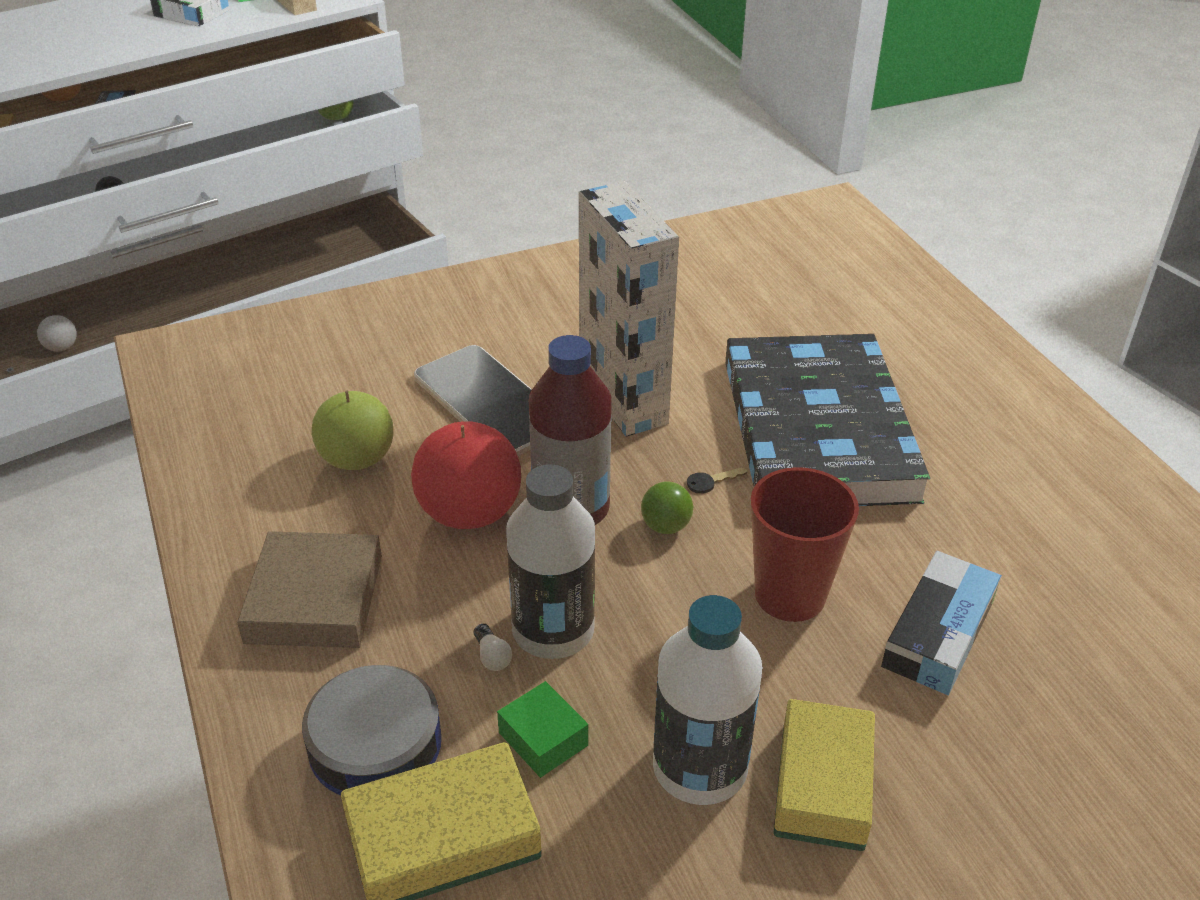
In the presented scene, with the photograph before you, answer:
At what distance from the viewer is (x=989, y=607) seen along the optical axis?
2.946 feet

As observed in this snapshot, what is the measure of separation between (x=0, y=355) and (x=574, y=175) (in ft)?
3.973

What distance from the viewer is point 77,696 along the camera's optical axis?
5.357 ft

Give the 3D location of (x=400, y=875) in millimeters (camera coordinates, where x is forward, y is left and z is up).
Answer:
(713, 113, -241)

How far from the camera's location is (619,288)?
0.971m

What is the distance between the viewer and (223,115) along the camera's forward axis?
186.8cm

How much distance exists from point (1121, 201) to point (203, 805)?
2.128 metres

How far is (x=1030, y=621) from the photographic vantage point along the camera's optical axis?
0.899m

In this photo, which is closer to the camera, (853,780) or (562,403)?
(853,780)

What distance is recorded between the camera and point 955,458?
1.033 m

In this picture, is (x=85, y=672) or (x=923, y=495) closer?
(x=923, y=495)

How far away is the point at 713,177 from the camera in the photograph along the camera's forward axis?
8.793 feet

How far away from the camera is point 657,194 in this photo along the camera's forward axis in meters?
2.624

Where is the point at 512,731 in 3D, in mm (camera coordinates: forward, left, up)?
(802, 56, -179)

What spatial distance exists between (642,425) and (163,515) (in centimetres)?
38.7

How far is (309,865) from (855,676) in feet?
1.233

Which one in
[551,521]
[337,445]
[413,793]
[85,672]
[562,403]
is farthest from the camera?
[85,672]

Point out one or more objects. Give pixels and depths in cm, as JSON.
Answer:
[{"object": "box", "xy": [311, 590], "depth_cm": 88.5}]
